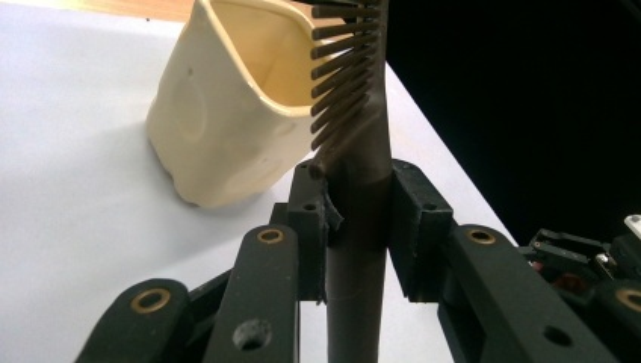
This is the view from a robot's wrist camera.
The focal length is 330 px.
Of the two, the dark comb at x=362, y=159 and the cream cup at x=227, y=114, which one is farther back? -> the cream cup
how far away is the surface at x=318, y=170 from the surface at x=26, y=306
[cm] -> approx. 15.5 cm
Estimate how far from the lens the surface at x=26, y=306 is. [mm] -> approx. 147 mm
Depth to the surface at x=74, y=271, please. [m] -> approx. 0.164 m
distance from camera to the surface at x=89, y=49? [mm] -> approx. 232 mm
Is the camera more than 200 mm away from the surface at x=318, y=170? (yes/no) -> no
